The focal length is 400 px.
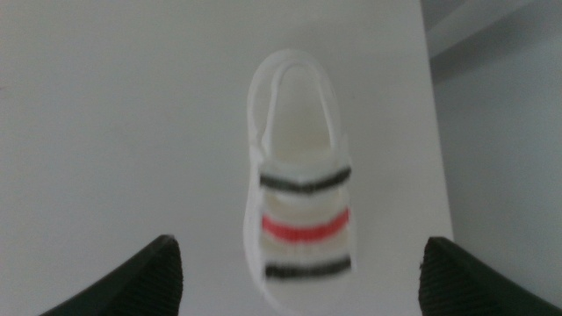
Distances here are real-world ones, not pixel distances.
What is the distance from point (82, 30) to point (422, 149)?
0.650ft

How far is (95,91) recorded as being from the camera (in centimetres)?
21.3

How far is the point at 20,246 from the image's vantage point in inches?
8.12

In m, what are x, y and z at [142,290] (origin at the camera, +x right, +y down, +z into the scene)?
(-0.030, 0.029, 0.089)

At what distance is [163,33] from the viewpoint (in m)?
0.217

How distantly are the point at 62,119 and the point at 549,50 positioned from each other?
338mm

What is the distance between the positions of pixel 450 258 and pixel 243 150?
13.4cm

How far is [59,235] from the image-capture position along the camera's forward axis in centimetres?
20.8

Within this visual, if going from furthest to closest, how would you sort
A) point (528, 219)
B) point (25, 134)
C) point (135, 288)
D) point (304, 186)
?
point (528, 219) > point (25, 134) > point (304, 186) > point (135, 288)

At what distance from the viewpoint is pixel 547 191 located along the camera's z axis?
0.327 metres

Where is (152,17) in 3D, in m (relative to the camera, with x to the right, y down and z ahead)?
(-0.067, -0.078, 0.217)

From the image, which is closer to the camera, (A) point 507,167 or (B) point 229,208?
(B) point 229,208

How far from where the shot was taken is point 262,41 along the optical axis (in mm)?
219

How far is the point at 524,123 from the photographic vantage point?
338 millimetres

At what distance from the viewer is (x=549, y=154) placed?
319 millimetres

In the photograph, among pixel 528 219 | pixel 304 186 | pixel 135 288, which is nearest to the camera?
pixel 135 288

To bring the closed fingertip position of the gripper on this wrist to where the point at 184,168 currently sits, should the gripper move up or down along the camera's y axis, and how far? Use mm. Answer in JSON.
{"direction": "up", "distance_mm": 27}

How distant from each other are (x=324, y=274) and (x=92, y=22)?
17.8 cm

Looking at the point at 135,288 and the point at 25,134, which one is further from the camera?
the point at 25,134

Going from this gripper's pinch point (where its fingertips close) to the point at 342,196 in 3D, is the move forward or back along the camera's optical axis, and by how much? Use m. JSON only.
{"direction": "forward", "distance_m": 0.060}

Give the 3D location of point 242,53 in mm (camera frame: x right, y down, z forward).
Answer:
(-18, -58, 219)

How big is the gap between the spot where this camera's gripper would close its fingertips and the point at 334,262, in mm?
67

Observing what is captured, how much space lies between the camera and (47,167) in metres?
0.209

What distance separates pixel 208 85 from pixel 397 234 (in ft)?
0.436

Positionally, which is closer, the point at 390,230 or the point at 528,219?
the point at 390,230

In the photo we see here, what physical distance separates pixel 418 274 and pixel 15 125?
0.757 feet

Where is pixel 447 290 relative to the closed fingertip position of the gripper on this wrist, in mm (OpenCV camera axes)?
(37, 1, -17)
